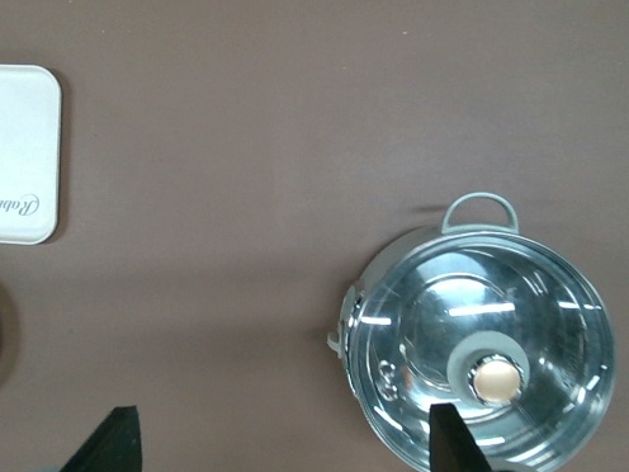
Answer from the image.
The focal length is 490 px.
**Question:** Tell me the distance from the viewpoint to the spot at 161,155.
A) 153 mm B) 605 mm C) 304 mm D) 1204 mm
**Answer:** B) 605 mm

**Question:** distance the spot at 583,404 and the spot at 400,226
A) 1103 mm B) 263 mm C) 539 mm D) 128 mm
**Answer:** B) 263 mm

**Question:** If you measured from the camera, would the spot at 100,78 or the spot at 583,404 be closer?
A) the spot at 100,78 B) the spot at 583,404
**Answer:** B) the spot at 583,404

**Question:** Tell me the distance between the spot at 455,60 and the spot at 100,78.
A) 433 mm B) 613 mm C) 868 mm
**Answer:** A) 433 mm

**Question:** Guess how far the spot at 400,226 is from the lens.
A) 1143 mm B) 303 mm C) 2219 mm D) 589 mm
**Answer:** D) 589 mm

